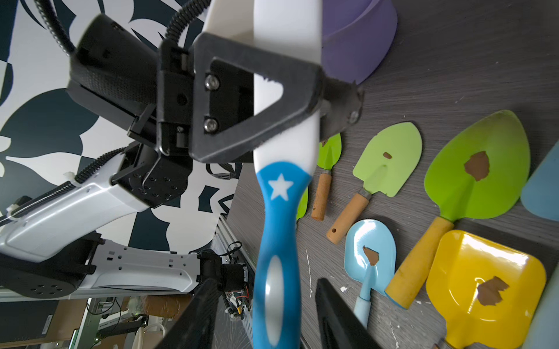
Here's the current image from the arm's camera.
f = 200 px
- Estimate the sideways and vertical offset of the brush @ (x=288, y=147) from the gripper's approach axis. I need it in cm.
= 0.8 to the right / 5.9 up
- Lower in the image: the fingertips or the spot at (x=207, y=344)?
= the spot at (x=207, y=344)
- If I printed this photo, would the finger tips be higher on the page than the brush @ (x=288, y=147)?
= no
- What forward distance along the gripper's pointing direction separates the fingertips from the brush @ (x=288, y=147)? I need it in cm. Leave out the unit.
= 2.2
